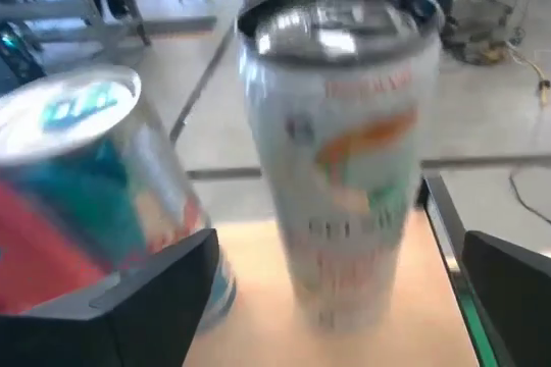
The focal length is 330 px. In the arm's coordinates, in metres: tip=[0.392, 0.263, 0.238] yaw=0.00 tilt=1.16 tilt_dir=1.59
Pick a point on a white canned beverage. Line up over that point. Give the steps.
White canned beverage: at (340, 153)
Spot straight below the gripper: (342, 244)
Error right in the picture ≈ -0.001 m
Error up in the picture ≈ 0.003 m
Picture right, in the arm's axes = (cos(yaw), sin(yaw)) = (cos(0.00), sin(0.00)) = (1.000, 0.000)
Picture up, in the arm's axes = (-sin(yaw), cos(yaw)) = (0.000, 1.000)
Move = error right × picture right + error up × picture up = -0.001 × (1.000, 0.000) + 0.003 × (0.000, 1.000) = (-0.001, 0.003) m
New position = tip + move = (0.392, 0.263) + (-0.001, 0.003) = (0.391, 0.266) m
Length of the move = √((-0.001)² + 0.003²) = 0.003 m
Lined up before moving (within 0.02 m)? 0.003 < 0.02, so yes
